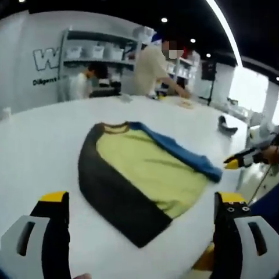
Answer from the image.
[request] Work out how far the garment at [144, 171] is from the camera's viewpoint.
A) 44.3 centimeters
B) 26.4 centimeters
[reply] B)
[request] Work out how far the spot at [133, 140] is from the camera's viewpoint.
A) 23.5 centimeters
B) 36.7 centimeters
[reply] B)
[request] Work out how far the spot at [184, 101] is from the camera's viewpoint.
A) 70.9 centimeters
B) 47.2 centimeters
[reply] A)
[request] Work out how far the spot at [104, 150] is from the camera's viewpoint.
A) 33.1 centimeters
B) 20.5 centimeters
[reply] A)
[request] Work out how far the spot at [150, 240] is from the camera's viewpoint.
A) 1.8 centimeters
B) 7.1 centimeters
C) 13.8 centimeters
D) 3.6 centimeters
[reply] C)
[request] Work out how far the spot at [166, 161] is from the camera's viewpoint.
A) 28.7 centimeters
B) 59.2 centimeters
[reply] A)
